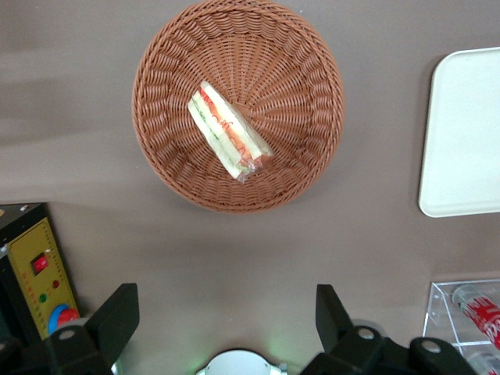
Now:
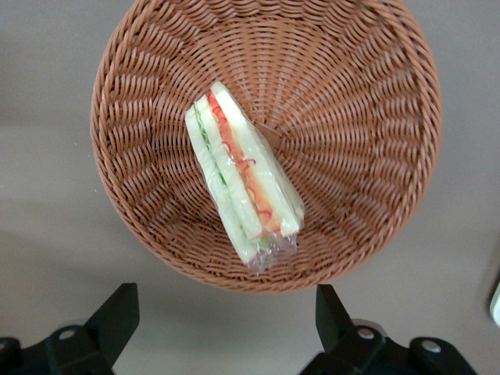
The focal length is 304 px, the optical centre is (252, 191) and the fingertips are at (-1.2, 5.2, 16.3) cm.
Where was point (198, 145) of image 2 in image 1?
[198, 121]
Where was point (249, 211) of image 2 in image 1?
[232, 149]
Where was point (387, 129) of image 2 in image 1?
[315, 91]
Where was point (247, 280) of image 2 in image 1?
[245, 205]
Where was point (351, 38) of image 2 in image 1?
[280, 40]
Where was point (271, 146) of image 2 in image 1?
[244, 115]
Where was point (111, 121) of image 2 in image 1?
[144, 116]
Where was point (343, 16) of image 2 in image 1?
[271, 28]
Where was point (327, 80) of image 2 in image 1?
[271, 67]
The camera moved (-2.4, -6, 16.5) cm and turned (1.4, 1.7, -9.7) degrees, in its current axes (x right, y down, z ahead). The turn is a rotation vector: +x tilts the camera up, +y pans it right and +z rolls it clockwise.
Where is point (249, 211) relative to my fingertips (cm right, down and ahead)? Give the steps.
In image 1: (232, 149)
Lens distortion: small
With the camera's turn undone = (232, 149) rotated by (-1.4, -1.7, 9.7) degrees = (230, 153)
Shift in y = 153 − 211 = -58 px
Pixels from centre = 153 − 191 = -38 px
Depth = (focal length × move down − pixels from centre × move ahead) / shift = (304 × (-6) − (-38) × 16.5) / (-58) = (-1824 − (-627)) / (-58) = -1197 / (-58) = 20.6 cm
Right of the camera = (x − centre x) × depth / focal length = (249 − 252) × 20.6 / 304 = -0.2 cm
Down from the camera = (y − centre y) × depth / focal length = (211 − 191) × 20.6 / 304 = 1.4 cm
Offset = (right, down, depth) − fingertips = (-0.2, 1.4, 20.6) − (-1.2, 5.2, 16.3) = (1.0, -3.8, 4.3) cm
Between the fingers? no
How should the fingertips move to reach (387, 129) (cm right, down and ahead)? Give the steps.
In image 1: (315, 91)
Lens distortion: small
With the camera's turn undone = (315, 91) rotated by (-1.4, -1.7, 9.7) degrees = (320, 111)
Shift in x = 320 − 387 = -67 px
Pixels from centre = 320 − 252 = 68 px
Depth = (focal length × move right − pixels from centre × move ahead) / shift = (304 × (-2.4) − 68 × 16.5) / (-67) = (-729.6 − 1122) / (-67) = -1851.6 / (-67) = 27.6 cm
Right of the camera ≈ 12.4 cm
Down from the camera ≈ -5.7 cm
Offset = (right, down, depth) − fingertips = (12.4, -5.7, 27.6) − (-1.2, 5.2, 16.3) = (13.6, -10.9, 11.3) cm
Between the fingers? no
